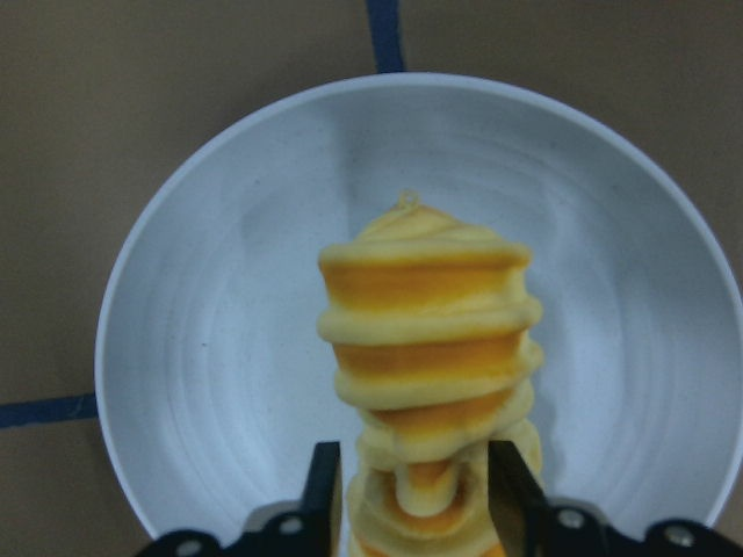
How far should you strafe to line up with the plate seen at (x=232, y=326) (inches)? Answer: Should be 2.4 inches left.
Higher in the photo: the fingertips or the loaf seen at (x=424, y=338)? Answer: In the photo, the loaf seen at (x=424, y=338) appears higher than the fingertips.
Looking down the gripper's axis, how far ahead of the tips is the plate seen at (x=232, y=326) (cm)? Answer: 3.3 centimetres more.
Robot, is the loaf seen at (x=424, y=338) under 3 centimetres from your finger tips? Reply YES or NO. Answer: NO.
